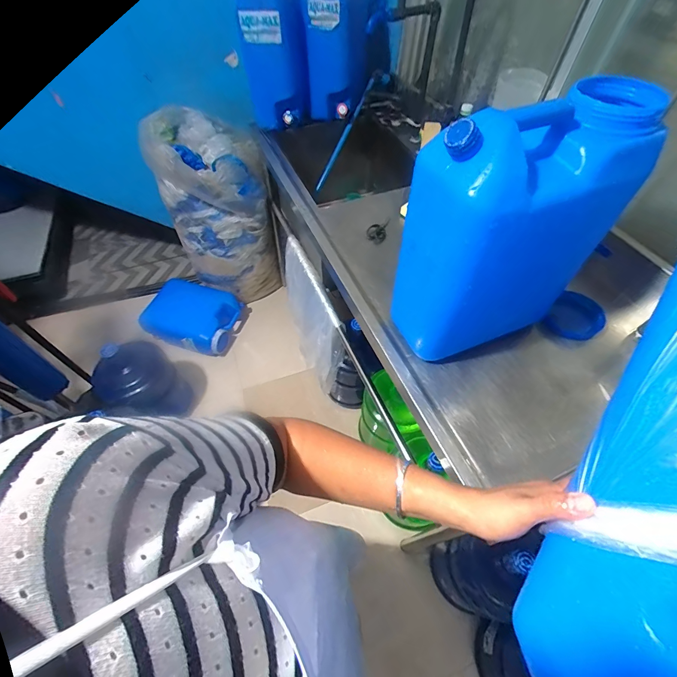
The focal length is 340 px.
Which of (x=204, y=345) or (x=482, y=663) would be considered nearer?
(x=482, y=663)

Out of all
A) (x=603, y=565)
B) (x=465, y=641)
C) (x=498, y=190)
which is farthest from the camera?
(x=465, y=641)

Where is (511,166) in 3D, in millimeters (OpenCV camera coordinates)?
(206, -204, 403)

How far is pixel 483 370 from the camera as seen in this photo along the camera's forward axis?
0.69m

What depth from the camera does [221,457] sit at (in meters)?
0.27

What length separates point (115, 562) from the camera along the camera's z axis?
0.572 ft

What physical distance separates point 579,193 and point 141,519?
57.3 centimetres

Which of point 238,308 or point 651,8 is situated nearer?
point 651,8

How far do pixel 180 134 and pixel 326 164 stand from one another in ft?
2.14

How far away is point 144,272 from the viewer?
2.23 m

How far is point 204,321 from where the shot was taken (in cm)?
178.7

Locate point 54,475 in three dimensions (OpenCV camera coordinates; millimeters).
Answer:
(-143, 69, 171)

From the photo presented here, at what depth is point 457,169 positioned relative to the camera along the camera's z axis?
0.43 meters

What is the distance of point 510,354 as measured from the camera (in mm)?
714

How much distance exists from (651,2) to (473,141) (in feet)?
2.66

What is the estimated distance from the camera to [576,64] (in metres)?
0.84

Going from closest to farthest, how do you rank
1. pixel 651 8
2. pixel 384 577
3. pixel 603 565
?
pixel 603 565 < pixel 651 8 < pixel 384 577

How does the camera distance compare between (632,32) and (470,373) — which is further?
(632,32)

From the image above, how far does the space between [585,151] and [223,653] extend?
0.63 metres

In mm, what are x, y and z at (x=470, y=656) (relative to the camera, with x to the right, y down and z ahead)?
(416, 1004, 1071)

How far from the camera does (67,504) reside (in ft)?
0.55

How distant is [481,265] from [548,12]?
1.04 meters

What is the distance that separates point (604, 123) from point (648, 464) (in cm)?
45.7
